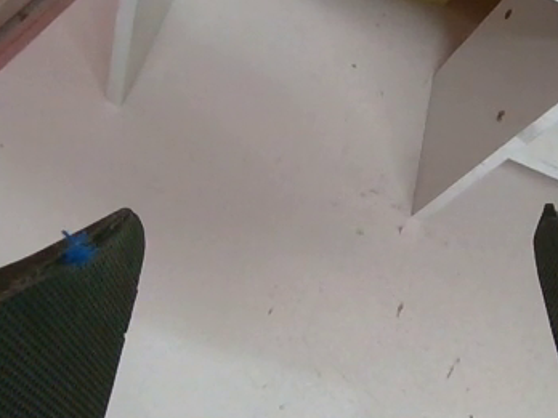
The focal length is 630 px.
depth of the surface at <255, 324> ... 43 centimetres.
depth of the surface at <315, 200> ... 47 centimetres.
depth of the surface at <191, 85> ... 48 centimetres.
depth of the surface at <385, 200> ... 49 centimetres.
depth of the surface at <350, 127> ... 51 centimetres.
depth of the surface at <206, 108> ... 48 centimetres.
